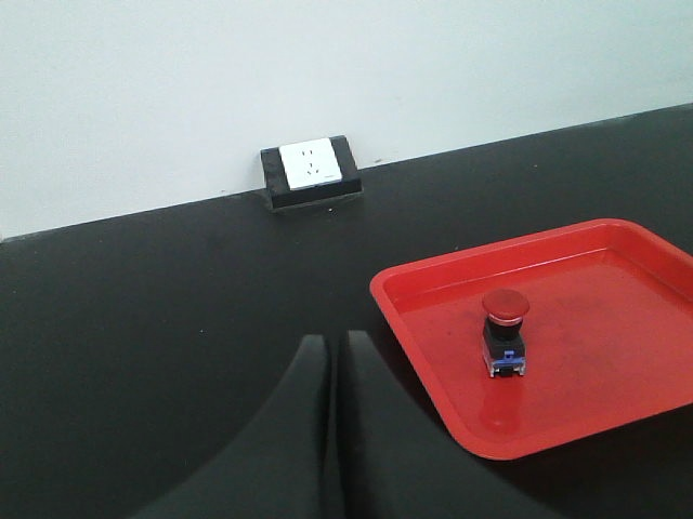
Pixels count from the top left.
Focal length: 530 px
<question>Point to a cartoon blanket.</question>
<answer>I'd need a view that shows the cartoon blanket, and this one doesn't.</answer>
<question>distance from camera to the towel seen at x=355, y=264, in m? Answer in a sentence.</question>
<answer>I can't see the towel here.</answer>
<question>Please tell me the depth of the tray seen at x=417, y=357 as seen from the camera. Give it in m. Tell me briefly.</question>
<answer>Roughly 0.475m from the viewpoint.</answer>
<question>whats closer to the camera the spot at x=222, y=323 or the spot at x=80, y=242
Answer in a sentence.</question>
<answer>The closer one is the spot at x=222, y=323.</answer>
